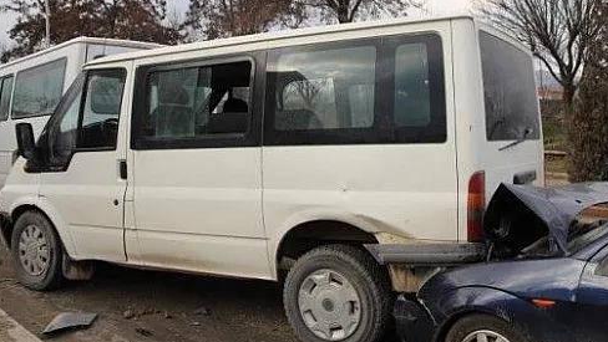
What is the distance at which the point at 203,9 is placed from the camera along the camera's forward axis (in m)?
21.8

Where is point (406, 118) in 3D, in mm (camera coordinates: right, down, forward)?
(621, -317, 3941)

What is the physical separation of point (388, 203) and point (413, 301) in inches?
24.3

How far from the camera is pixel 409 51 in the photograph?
13.0ft

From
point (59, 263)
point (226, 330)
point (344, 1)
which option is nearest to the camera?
point (226, 330)

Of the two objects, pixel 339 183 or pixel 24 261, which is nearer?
pixel 339 183

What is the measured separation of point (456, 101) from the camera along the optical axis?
3.79 m

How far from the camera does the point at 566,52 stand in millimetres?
21618

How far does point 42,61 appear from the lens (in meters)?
9.40

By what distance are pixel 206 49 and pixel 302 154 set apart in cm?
119

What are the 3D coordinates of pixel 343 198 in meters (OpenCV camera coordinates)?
(0.25, 0.17, 4.16)

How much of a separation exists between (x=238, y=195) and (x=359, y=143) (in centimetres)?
103

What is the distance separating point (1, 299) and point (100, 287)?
31.8 inches

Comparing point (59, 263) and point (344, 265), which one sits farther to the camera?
point (59, 263)

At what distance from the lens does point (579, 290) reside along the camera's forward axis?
292 centimetres

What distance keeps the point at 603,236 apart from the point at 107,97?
4.06 meters

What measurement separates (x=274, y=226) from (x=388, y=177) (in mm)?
923

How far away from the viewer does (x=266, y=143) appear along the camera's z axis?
14.7ft

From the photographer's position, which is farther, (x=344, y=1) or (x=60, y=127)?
(x=344, y=1)

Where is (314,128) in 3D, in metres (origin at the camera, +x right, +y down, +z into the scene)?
(0.07, -0.28, 4.30)

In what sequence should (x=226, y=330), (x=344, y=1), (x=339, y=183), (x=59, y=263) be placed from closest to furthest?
(x=339, y=183), (x=226, y=330), (x=59, y=263), (x=344, y=1)

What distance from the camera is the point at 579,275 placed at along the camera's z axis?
2949mm

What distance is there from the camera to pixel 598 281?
2.87m
